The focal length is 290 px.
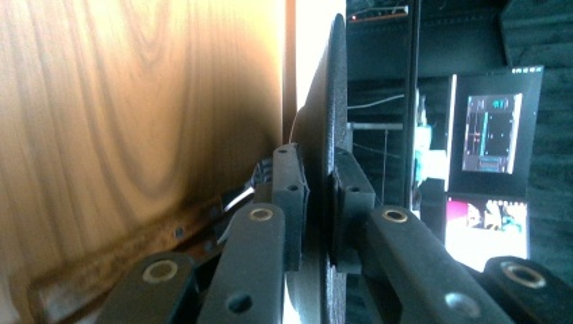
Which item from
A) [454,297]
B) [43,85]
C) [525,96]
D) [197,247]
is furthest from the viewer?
[525,96]

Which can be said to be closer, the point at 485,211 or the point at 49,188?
the point at 49,188

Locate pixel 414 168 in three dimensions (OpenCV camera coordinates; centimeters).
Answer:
(51.0, 2.1, 115.6)

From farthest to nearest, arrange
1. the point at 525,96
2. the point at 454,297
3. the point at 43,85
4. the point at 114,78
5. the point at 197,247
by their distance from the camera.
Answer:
the point at 525,96, the point at 197,247, the point at 114,78, the point at 43,85, the point at 454,297

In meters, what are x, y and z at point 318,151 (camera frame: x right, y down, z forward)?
(0.011, -0.004, 0.100)

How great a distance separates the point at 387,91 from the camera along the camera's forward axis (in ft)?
5.465

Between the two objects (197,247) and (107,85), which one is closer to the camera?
(107,85)

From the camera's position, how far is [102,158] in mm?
123

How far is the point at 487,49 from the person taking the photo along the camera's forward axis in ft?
5.282

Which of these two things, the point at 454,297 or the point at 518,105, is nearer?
the point at 454,297

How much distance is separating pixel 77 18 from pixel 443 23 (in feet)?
6.820

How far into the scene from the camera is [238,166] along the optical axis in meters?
0.209

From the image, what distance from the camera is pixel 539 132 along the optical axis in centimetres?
171.3

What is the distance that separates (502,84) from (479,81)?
3.86 inches

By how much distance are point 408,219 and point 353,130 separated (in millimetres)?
1659

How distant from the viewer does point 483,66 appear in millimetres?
1577

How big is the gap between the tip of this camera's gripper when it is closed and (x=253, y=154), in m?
0.119

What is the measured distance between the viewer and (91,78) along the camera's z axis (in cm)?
11.8

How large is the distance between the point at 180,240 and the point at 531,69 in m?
1.766

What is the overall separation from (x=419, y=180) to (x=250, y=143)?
122.0 cm

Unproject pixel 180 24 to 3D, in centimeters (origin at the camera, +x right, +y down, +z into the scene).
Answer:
(-5.6, -7.4, 15.7)

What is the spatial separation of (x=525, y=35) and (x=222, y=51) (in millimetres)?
2218

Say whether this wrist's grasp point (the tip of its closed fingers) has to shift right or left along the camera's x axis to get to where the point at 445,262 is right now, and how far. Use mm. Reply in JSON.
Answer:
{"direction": "right", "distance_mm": 22}

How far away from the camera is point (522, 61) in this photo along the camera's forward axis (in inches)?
68.09

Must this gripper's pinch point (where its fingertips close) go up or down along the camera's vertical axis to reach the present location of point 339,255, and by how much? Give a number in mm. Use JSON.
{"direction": "down", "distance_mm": 18}

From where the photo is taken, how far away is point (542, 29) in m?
1.689

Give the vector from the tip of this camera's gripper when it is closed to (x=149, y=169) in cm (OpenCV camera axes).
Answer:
(-7.6, -0.5, 3.2)
